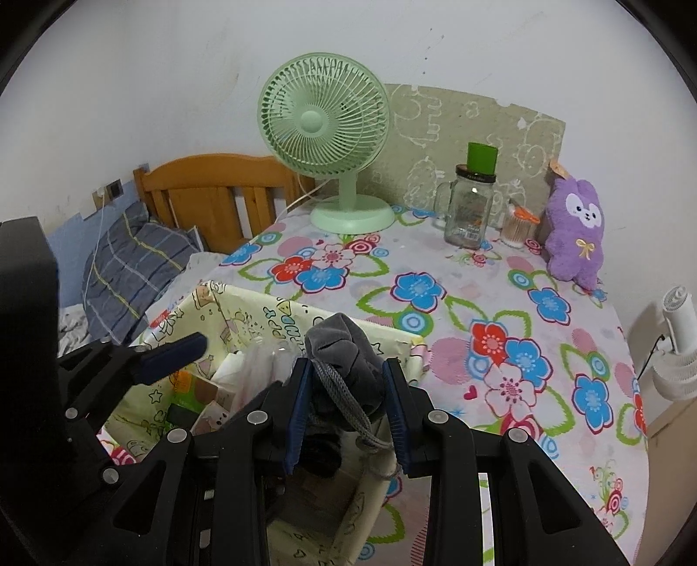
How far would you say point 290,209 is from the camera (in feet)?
2.202

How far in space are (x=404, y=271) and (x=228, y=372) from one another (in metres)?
0.277

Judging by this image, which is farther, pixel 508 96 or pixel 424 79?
pixel 424 79

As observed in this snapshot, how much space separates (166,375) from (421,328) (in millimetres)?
264

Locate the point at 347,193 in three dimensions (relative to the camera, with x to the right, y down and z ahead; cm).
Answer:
(0.3, -20.4, 49.1)

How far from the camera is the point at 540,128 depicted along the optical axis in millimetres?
340

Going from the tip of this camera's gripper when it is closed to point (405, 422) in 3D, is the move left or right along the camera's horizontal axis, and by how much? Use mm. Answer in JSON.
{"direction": "right", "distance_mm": 17}

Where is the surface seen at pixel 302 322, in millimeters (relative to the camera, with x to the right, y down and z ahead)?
(-33, 18, 198)

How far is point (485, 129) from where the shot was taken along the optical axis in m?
0.401

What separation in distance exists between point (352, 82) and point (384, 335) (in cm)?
33.0

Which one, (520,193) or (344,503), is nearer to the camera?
(344,503)

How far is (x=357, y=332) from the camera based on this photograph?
0.119 meters

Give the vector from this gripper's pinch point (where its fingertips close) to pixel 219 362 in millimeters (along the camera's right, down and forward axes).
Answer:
(-127, 27, 111)

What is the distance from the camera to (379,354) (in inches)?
7.26

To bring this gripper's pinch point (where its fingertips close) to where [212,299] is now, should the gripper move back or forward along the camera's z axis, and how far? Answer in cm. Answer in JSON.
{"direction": "forward", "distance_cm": 9.2}

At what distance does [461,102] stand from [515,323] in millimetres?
425

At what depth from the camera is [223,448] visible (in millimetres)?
61

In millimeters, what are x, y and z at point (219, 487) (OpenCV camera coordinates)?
(-30, 45, 47)

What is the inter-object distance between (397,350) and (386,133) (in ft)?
1.040

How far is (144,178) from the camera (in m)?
0.854

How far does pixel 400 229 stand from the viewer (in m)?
0.492

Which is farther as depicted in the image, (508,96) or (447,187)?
(447,187)

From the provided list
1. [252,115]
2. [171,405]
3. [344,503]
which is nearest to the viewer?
[344,503]

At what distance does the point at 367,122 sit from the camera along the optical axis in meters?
0.317

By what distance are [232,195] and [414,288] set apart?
26.57 inches

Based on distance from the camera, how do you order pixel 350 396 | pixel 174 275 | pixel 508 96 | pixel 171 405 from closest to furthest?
pixel 350 396
pixel 171 405
pixel 508 96
pixel 174 275

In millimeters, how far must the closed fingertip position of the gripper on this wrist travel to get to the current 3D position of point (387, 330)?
55
